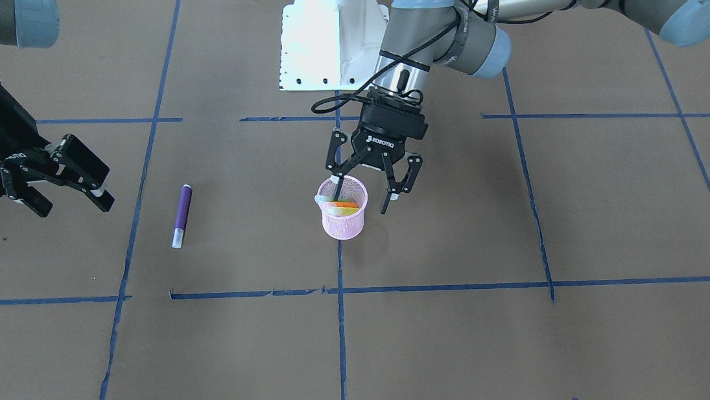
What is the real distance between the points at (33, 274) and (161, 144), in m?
0.342
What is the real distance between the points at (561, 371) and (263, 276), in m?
0.565
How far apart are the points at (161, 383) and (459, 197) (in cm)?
65.1
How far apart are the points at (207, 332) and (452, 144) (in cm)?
62.4
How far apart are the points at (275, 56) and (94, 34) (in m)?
0.435
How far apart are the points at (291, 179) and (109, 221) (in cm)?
36.2
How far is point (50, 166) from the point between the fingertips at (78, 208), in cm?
8.5
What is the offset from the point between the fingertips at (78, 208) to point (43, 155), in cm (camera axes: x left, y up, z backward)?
-2.0, 5.0, 8.8
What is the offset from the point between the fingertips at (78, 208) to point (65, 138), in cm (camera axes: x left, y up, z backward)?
-4.5, 6.8, 8.9
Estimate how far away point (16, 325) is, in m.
0.784
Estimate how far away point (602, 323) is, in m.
0.830
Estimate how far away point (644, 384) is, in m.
0.787
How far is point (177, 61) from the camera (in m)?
1.039
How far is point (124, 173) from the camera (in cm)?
91.4
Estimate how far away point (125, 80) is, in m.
1.014
